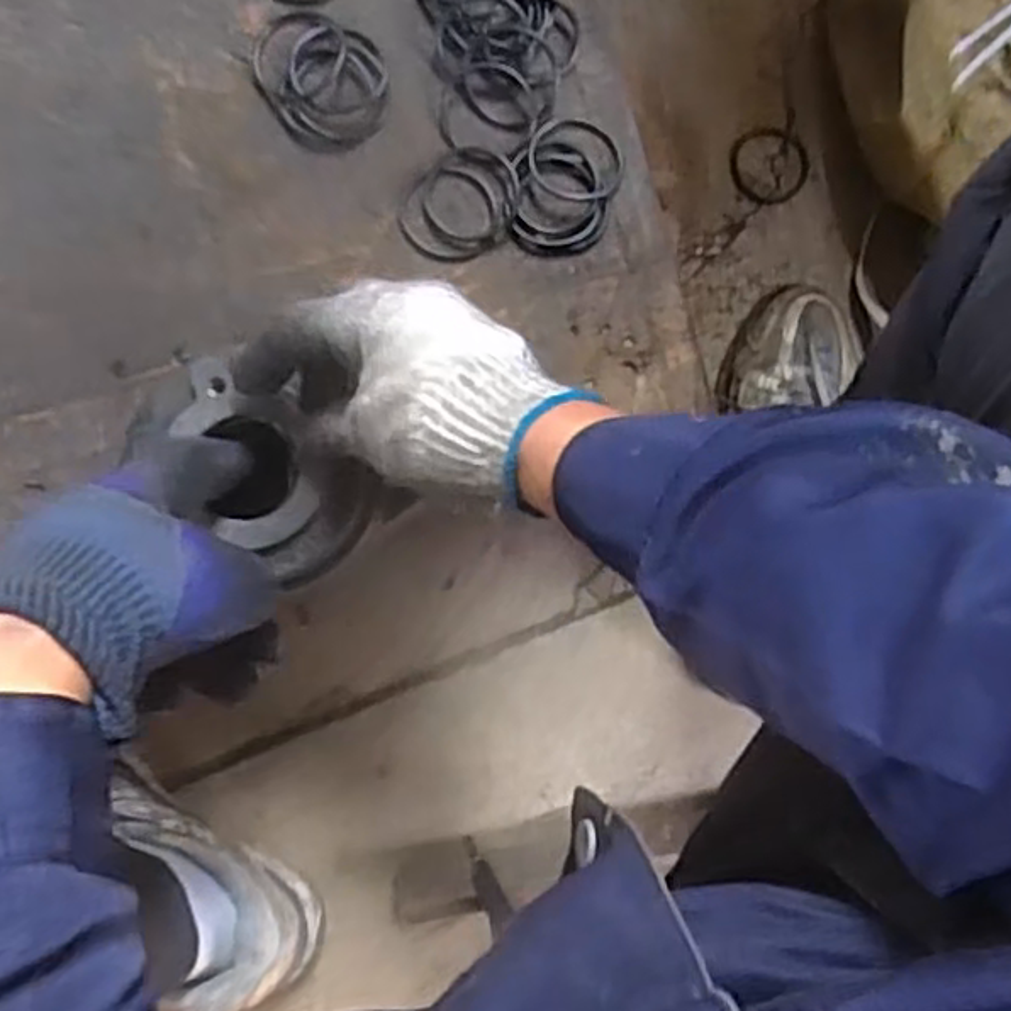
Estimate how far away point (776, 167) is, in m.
0.73
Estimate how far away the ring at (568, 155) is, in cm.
58.7
